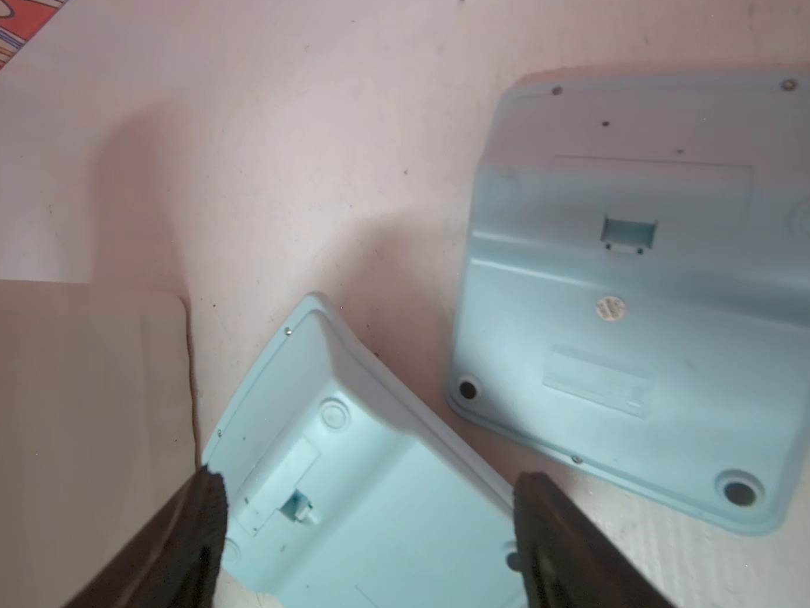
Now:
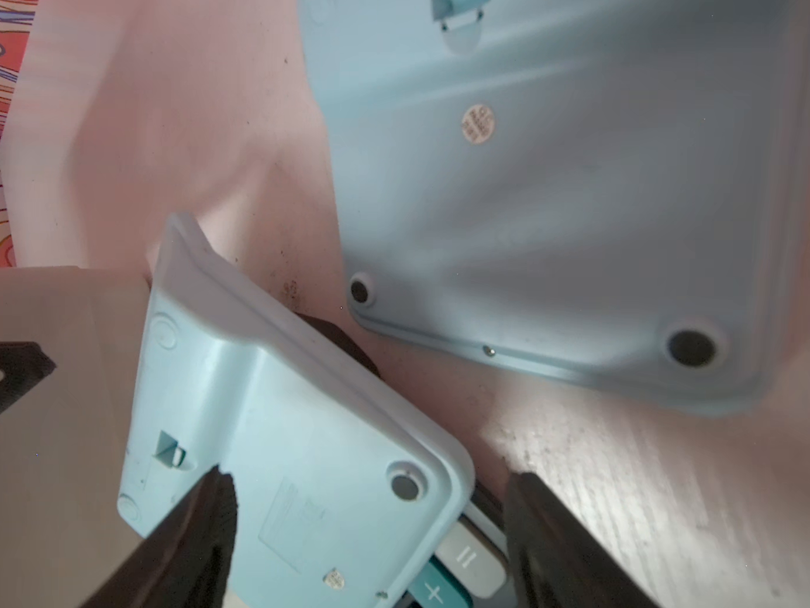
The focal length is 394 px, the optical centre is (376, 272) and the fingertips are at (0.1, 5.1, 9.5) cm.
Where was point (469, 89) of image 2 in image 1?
[611, 287]
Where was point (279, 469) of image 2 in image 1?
[397, 534]
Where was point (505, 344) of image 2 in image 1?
[593, 458]
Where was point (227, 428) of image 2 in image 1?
[360, 494]
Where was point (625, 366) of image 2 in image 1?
[688, 494]
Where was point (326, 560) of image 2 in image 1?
out of view
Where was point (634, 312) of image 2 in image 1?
[702, 462]
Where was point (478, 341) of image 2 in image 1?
[570, 450]
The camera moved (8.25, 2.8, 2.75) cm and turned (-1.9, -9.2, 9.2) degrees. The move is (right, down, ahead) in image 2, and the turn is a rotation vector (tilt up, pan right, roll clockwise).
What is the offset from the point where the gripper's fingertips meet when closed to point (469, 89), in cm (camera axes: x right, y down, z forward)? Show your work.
Match in image 1: (611, 287)
Lens distortion: small
Corrected for the turn = (611, 287) rotated by (1.9, 9.2, -9.2) degrees = (705, 227)
Shift in x = 705 - 469 = 236 px
Pixels from centre = 705 - 376 = 329 px
Depth = (focal length * move right - pixels from centre * move ahead) / shift = (394 * 8.25 - 329 * 2.75) / 236 = (3250.5 - 904.75) / 236 = 2345.75 / 236 = 9.9 cm
Right of the camera: about 2.3 cm
Down from the camera: about -4.3 cm
Offset = (right, down, depth) - fingertips = (2.3, -4.3, 9.9) - (0.1, 5.1, 9.5) = (2.2, -9.4, 0.4) cm
Between the fingers? no
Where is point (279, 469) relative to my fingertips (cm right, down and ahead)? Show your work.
Match in image 1: (397, 534)
Lens distortion: small
Corrected for the turn = (397, 534) rotated by (1.9, 9.2, -9.2) degrees = (502, 511)
Shift in x = 502 - 279 = 223 px
Pixels from centre = 502 - 376 = 126 px
Depth = (focal length * move right - pixels from centre * move ahead) / shift = (394 * 8.25 - 126 * 2.75) / 223 = (3250.5 - 346.5) / 223 = 2904 / 223 = 13.0 cm
Right of the camera: about -3.2 cm
Down from the camera: about 6.1 cm
Offset = (right, down, depth) - fingertips = (-3.2, 6.1, 13.0) - (0.1, 5.1, 9.5) = (-3.3, 1.0, 3.5) cm
Between the fingers? no
